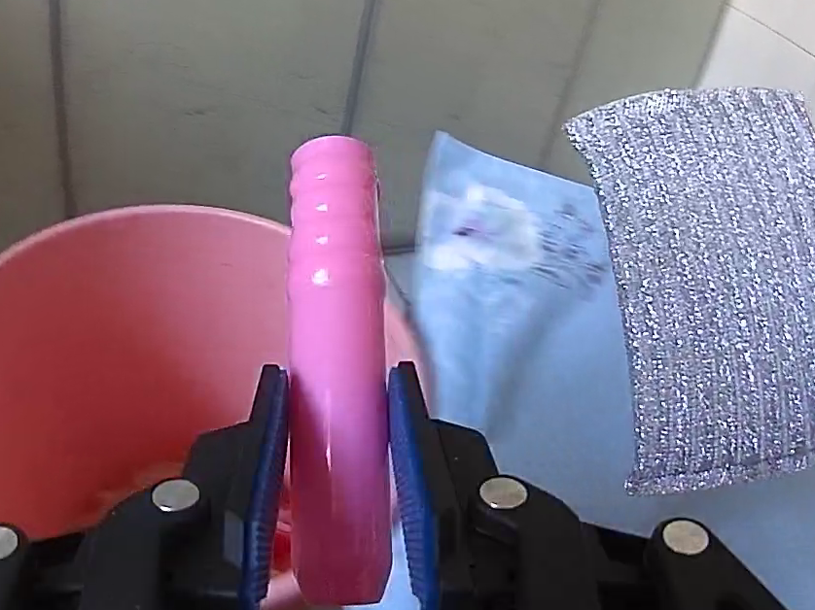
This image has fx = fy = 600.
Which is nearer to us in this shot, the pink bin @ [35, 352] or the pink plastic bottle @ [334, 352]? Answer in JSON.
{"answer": "pink plastic bottle"}
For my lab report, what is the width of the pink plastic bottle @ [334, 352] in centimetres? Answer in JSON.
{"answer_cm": 2.0}
